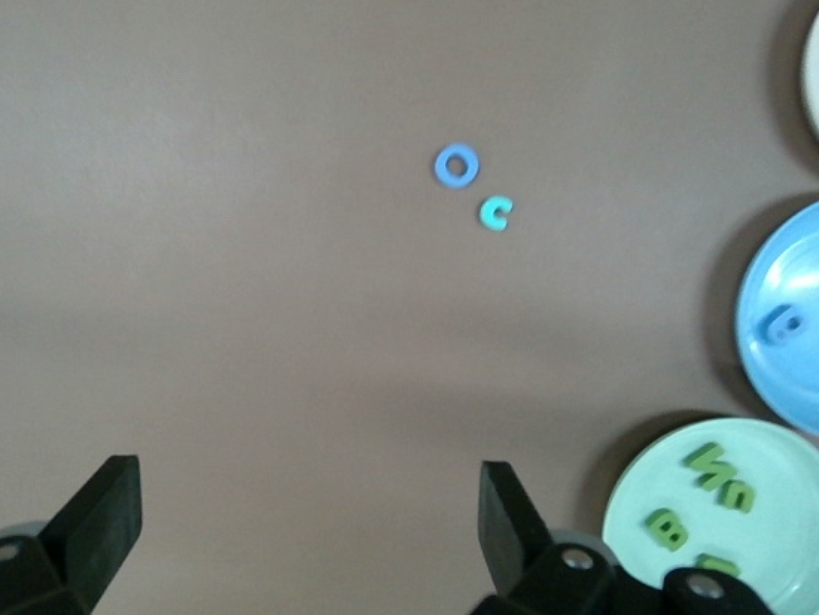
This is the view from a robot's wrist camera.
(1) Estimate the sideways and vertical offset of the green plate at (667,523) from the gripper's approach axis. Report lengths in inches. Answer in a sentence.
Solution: Shift 10.8 inches right and 6.8 inches down.
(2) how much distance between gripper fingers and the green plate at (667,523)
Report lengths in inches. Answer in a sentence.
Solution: I'd put it at 17.2 inches.
